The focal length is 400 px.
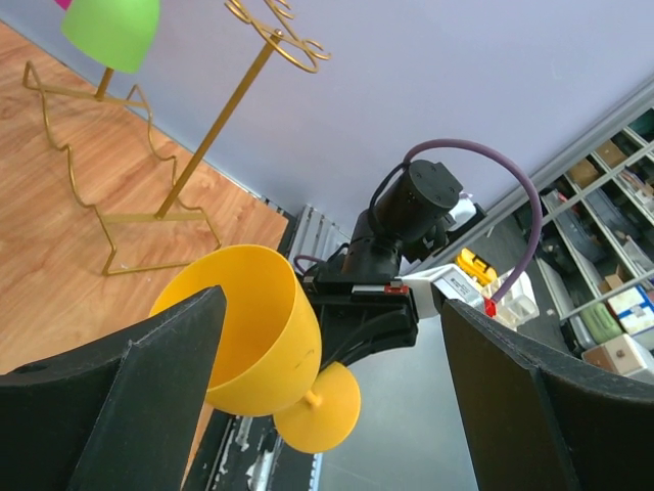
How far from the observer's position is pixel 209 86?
737mm

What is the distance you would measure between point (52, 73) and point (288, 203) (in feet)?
1.526

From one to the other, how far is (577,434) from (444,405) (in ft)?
2.444

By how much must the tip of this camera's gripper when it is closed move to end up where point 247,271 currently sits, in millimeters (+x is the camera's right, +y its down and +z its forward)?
(-48, -6, 79)

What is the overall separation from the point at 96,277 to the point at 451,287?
0.413 meters

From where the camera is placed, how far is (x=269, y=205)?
0.851 m

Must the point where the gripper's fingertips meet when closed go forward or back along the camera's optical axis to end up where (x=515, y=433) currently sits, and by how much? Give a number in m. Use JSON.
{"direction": "back", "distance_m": 0.063}

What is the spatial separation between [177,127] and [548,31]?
677mm

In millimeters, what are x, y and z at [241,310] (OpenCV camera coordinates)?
(-56, 37, 243)

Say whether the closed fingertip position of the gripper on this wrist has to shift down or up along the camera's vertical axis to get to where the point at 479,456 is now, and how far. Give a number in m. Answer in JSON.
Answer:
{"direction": "down", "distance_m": 0.037}

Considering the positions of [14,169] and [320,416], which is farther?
[14,169]

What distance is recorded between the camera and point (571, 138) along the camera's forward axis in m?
0.714

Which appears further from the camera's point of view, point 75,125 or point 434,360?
point 434,360

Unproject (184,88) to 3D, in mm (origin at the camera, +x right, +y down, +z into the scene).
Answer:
(-279, -301, 743)

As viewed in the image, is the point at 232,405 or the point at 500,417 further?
the point at 232,405

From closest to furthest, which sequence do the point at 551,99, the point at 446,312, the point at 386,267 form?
the point at 446,312
the point at 386,267
the point at 551,99

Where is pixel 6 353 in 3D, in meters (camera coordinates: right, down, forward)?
(-0.314, 0.100, 0.379)

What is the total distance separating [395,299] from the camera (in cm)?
33.4

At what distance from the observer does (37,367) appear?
72 mm

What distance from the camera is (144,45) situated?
1.458ft

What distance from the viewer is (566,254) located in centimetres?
448.3

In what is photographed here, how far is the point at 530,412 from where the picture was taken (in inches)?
3.15

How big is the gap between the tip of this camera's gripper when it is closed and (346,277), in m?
0.209

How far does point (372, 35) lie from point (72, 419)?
2.314 ft

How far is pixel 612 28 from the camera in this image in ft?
1.973

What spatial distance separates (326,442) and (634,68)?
733 mm

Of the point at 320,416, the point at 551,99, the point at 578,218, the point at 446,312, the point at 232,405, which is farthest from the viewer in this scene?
the point at 578,218
